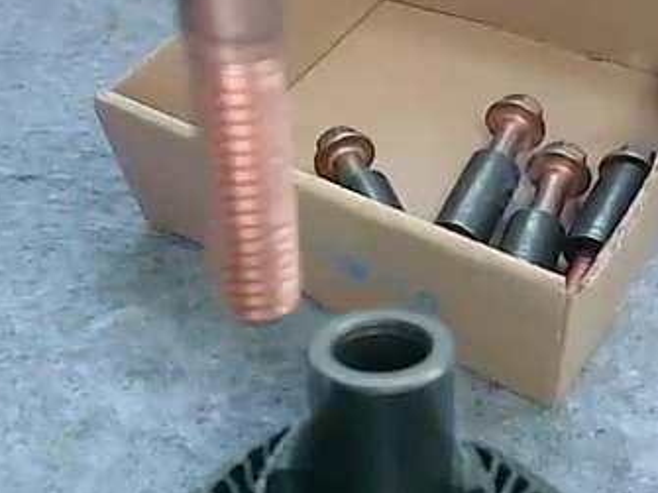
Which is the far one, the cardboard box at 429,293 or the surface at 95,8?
surface at 95,8
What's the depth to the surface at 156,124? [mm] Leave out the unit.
253
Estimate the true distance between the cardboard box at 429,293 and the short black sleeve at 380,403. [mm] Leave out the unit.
125
